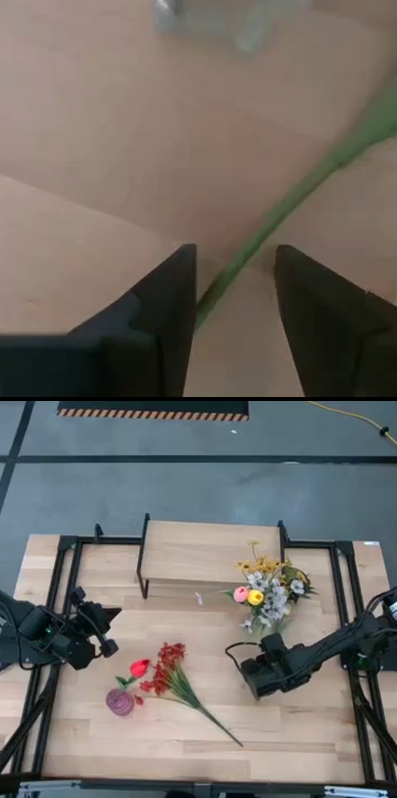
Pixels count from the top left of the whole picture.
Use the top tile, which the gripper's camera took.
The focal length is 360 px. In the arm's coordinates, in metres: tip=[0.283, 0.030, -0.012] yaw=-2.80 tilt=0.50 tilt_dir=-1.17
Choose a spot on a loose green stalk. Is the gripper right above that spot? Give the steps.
Loose green stalk: pixel (318, 181)
Going straight down, the gripper lands at: (239, 255)
Offset right in the picture: about 0.025 m
Offset up in the picture: about 0.023 m
Picture right, in the arm's axes = (cos(yaw), sin(yaw)) = (cos(-2.80), sin(-2.80)) = (-0.942, -0.335)
Picture up, in the arm's axes = (-sin(yaw), cos(yaw)) = (0.335, -0.942)
Move = offset right * picture right + offset up * picture up = 0.025 * (-0.942, -0.335) + 0.023 * (0.335, -0.942) = (-0.016, -0.030) m
Target = tip + move = (0.283, 0.030) + (-0.016, -0.030) = (0.267, 0.000) m
Length of the move = sqrt((-0.016)^2 + (-0.030)^2) = 0.034 m
Lined up (within 0.02 m)? 0.034 >= 0.02, so no
